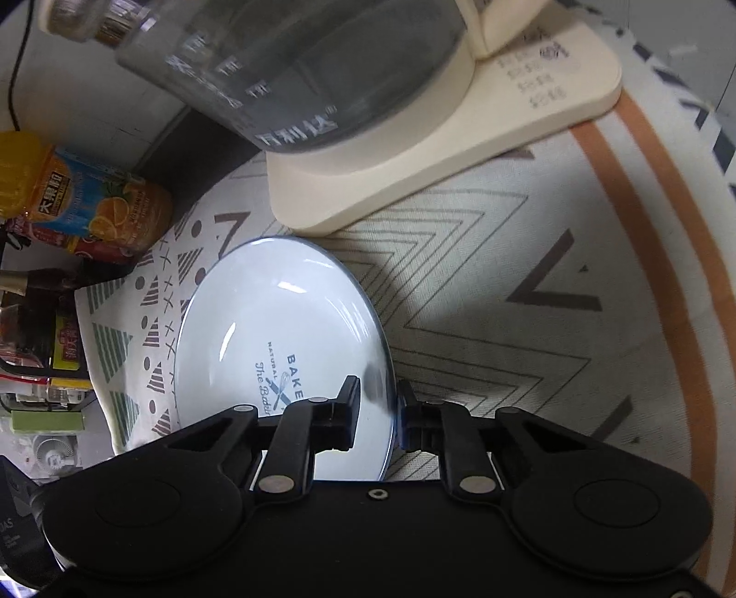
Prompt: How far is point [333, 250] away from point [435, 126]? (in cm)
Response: 8.9

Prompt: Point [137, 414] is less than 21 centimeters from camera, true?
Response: no

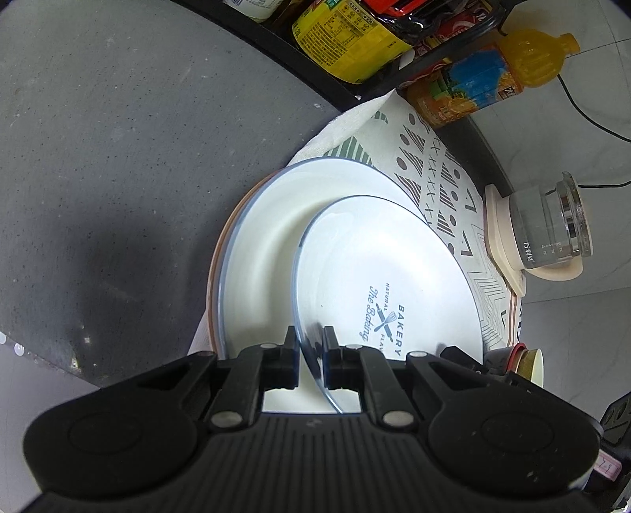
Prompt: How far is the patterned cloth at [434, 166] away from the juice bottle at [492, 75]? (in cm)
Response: 15.6

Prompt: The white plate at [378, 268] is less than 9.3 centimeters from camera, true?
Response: no

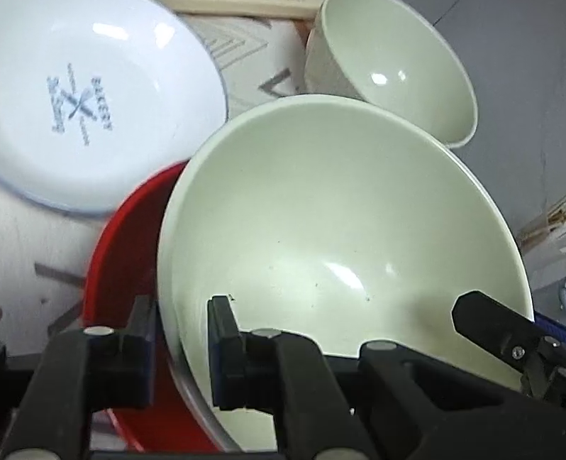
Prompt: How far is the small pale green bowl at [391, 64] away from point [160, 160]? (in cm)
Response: 22.4

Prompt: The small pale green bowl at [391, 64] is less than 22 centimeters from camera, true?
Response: no

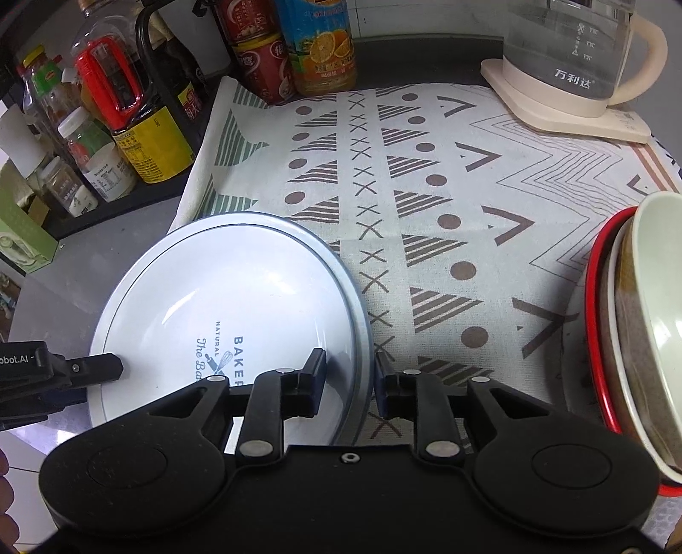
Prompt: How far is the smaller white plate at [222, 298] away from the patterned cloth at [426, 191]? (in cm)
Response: 17.1

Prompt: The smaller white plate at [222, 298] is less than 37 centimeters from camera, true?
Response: yes

